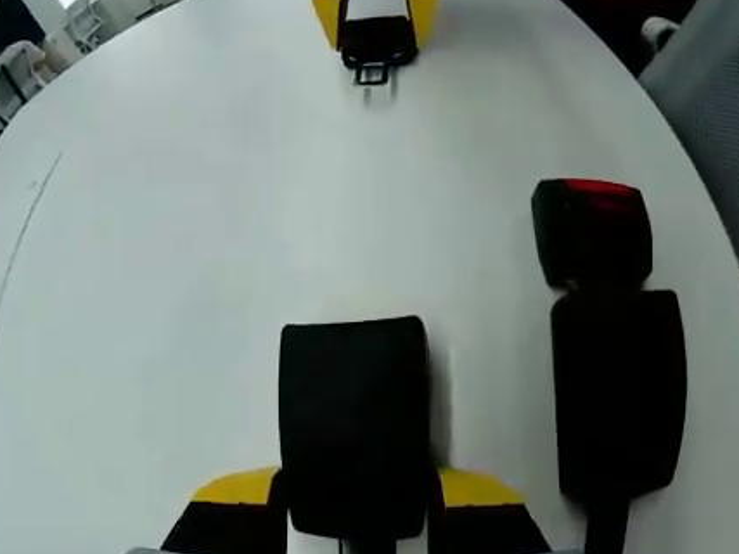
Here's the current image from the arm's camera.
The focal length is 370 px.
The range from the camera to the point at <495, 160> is 18.1 cm.
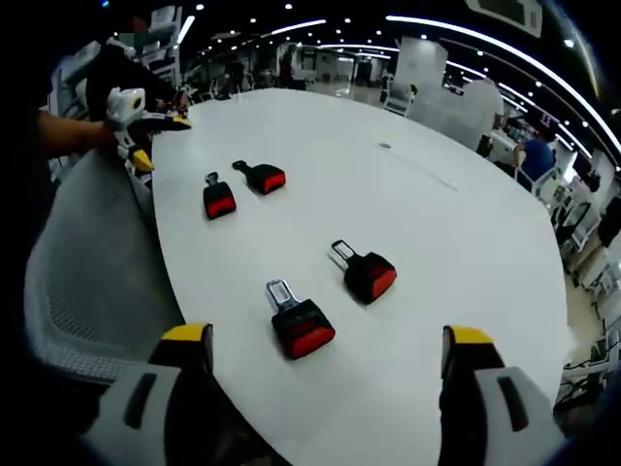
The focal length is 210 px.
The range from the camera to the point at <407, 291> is 22.8 cm.
